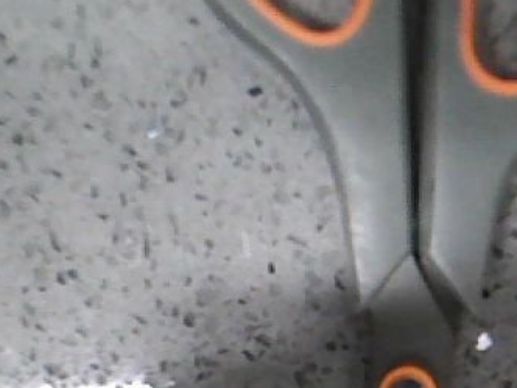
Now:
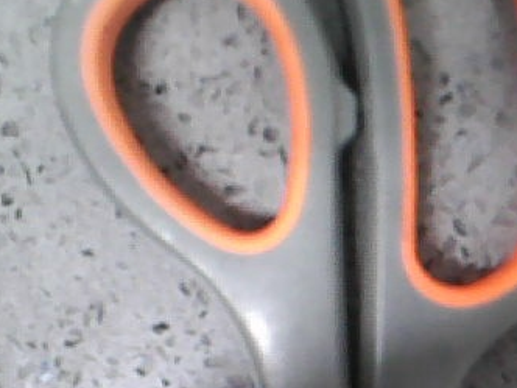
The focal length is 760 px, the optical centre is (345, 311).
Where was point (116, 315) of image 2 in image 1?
[216, 79]
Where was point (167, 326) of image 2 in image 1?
[261, 90]
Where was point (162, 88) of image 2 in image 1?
out of view
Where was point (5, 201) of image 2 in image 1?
out of view
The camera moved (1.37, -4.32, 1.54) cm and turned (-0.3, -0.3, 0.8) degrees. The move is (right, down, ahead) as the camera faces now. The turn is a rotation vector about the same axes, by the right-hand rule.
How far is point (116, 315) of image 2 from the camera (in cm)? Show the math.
Same point in image 1: (216, 79)
Lens distortion: small
Without the rotation = (216, 79) rotated by (0.3, 0.3, -0.8) degrees = (217, 77)
Parallax in y = 77 - 315 = -238 px
Pixels from centre = 77 - 311 = -234 px
Depth = (focal length × move down - pixels from centre × move ahead) / parallax = (760 × (-4.32) - (-234) × 1.54) / (-238) = (-3283.2 - (-360.36)) / (-238) = -2922.84 / (-238) = 12.3 cm
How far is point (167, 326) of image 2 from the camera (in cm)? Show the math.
Same point in image 1: (261, 90)
Lens distortion: small
Without the rotation = (261, 90) rotated by (0.3, 0.3, -0.8) degrees = (262, 87)
Parallax in y = 87 - 326 = -239 px
Pixels from centre = 87 - 311 = -224 px
Depth = (focal length × move down - pixels from centre × move ahead) / parallax = (760 × (-4.32) - (-224) × 1.54) / (-239) = (-3283.2 - (-344.96)) / (-239) = -2938.24 / (-239) = 12.3 cm
